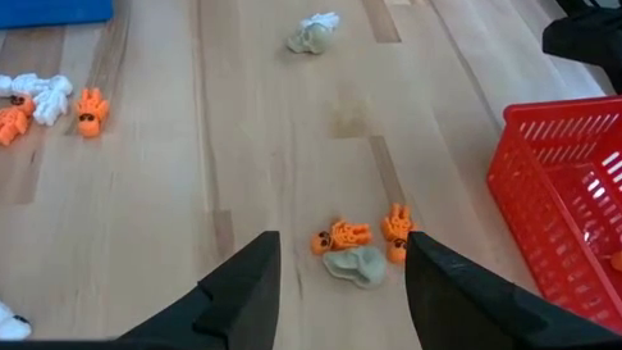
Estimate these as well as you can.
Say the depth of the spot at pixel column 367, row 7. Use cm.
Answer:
37.7 cm.
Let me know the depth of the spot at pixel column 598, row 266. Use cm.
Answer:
19.1 cm.
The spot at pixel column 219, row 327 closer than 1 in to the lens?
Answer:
No.
